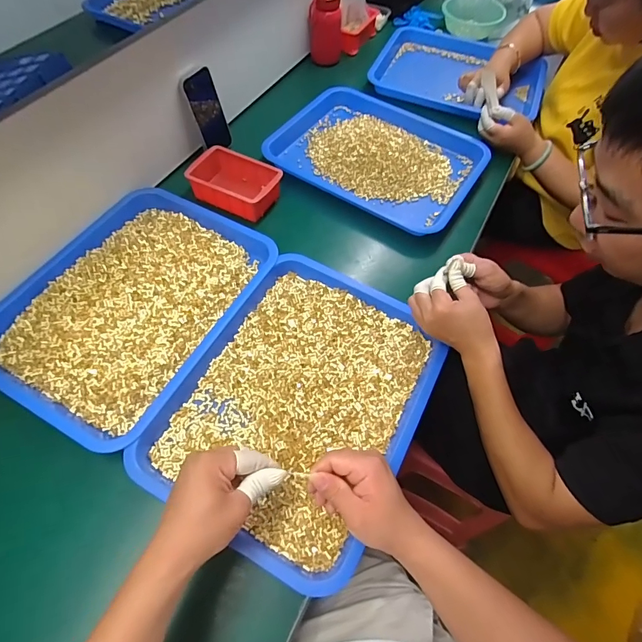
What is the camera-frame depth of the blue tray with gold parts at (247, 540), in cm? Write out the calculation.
Edges: (402, 301), (233, 550)
True span parallel to the image plane ≈ 40.7 cm
Span in pixels = √((402 − 233)² + (550 − 301)²) = 301 px
Focal length ≈ 390 px
Depth = focal length × true span ÷ span in pixels = 390 × 40.7 ÷ 301 = 52.7 cm
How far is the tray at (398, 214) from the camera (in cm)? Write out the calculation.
Edges: (296, 114), (465, 197)
True span parallel to the image plane ≈ 37.8 cm
Span in pixels = √((465 − 296)² + (197 − 114)²) = 188 px
Depth = focal length × true span ÷ span in pixels = 390 × 37.8 ÷ 188 = 78.4 cm
